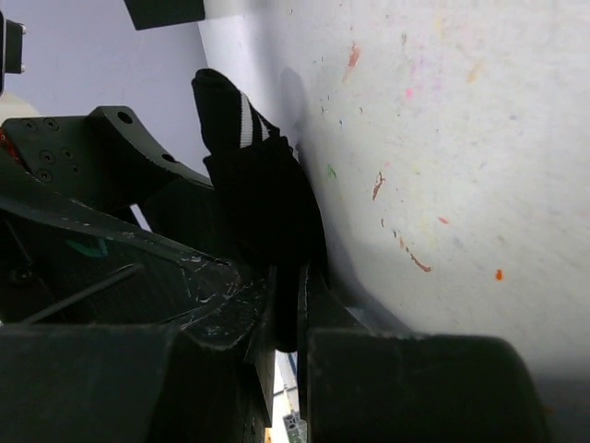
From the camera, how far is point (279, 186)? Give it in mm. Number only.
129
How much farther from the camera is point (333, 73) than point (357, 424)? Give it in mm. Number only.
56
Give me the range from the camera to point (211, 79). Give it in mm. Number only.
119
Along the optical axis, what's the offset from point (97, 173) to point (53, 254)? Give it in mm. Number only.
-53
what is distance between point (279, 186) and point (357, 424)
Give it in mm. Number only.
105
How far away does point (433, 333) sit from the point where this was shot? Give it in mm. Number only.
72
